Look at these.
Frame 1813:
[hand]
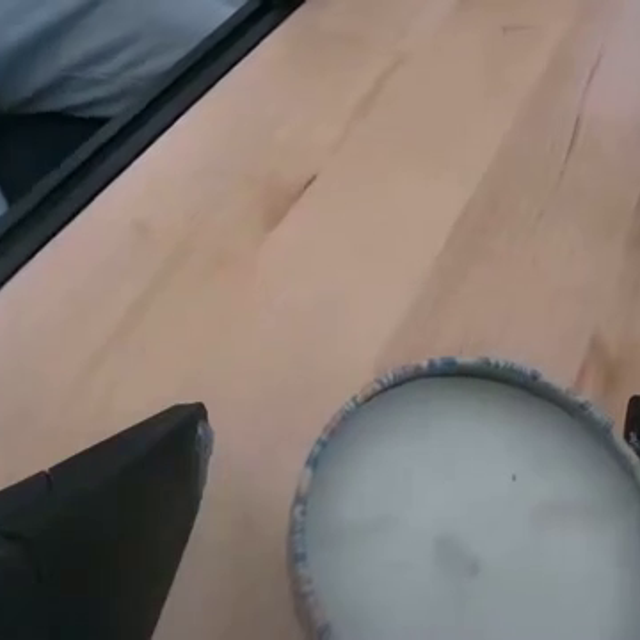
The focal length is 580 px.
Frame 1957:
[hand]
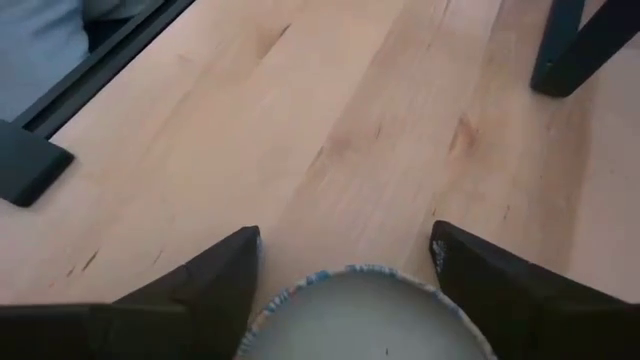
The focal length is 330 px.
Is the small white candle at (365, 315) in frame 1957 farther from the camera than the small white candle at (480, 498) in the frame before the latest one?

no

